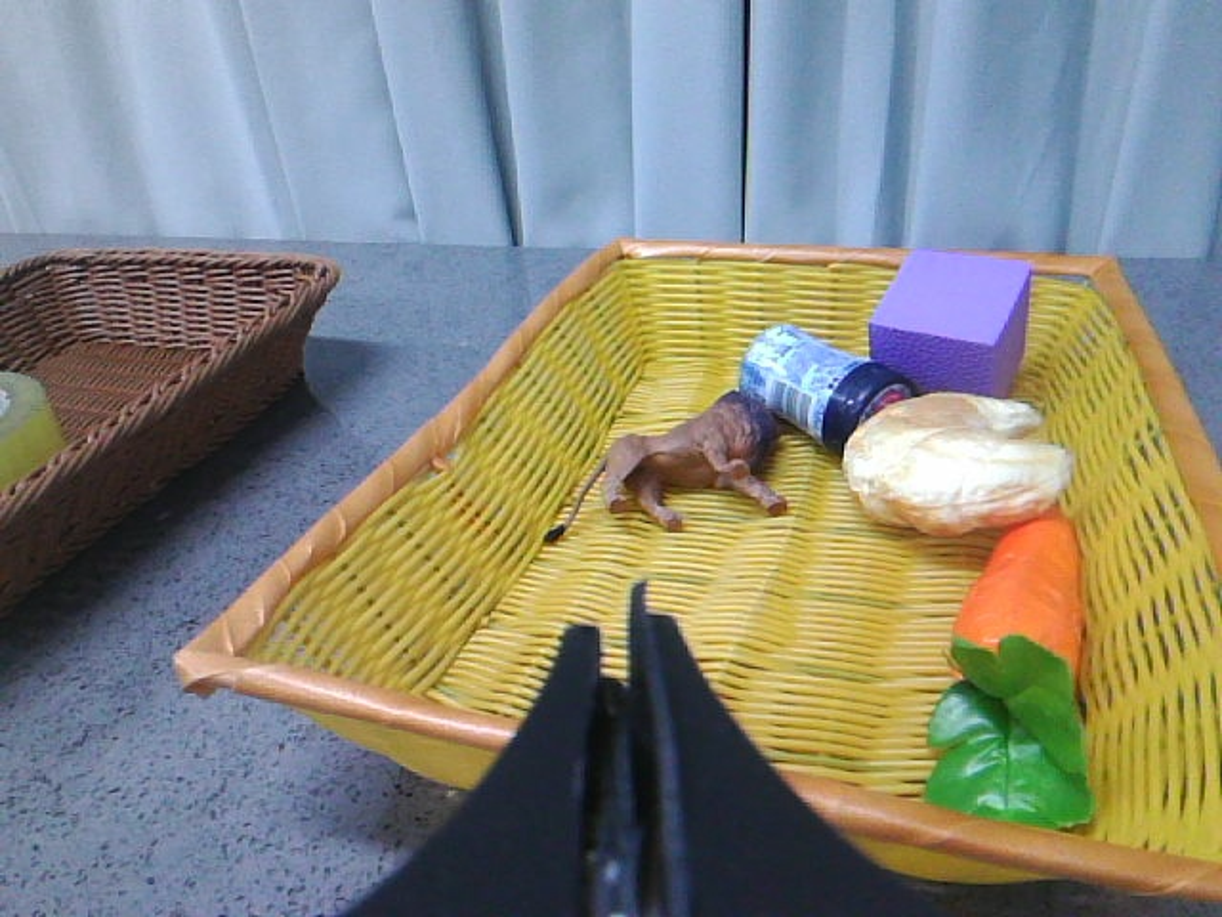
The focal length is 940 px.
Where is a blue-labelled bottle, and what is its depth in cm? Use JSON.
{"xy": [825, 390], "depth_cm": 44.4}
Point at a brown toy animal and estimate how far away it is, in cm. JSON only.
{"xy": [718, 447], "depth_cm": 43.0}
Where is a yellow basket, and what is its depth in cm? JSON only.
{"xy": [409, 621], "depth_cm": 34.3}
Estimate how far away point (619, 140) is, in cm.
74.7
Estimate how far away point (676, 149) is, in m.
0.721
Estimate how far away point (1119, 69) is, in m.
0.634
